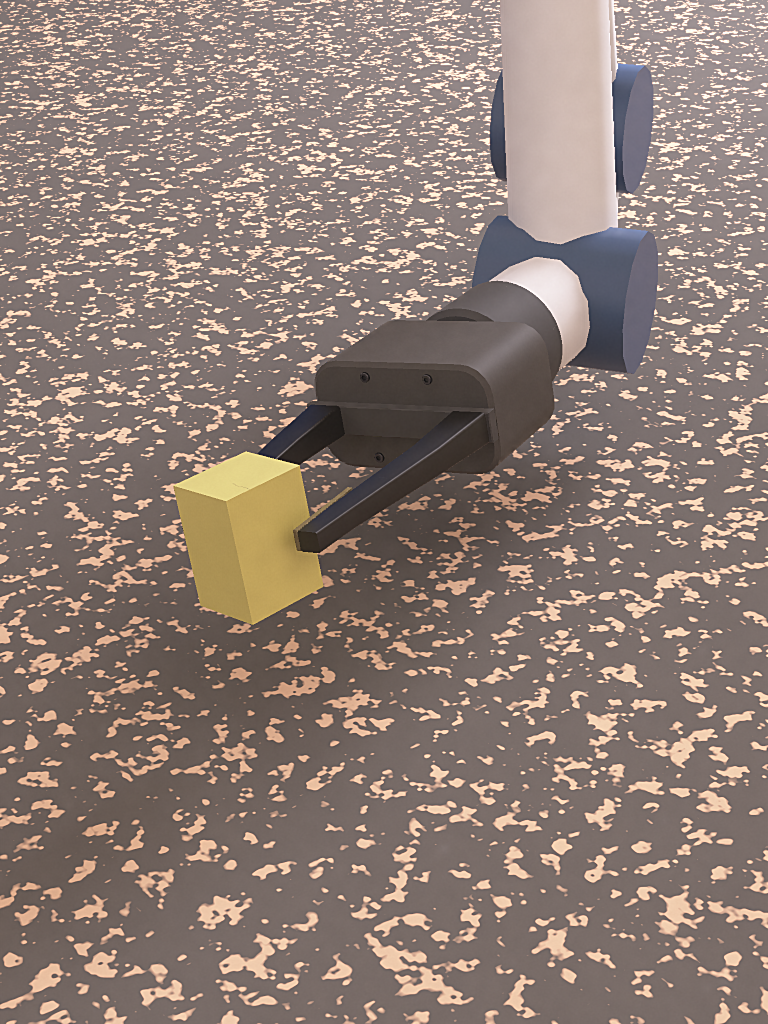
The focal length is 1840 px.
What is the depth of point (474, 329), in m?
0.88
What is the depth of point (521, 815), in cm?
73.4
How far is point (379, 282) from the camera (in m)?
1.24
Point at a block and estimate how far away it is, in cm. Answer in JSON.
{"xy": [247, 536], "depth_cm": 74.3}
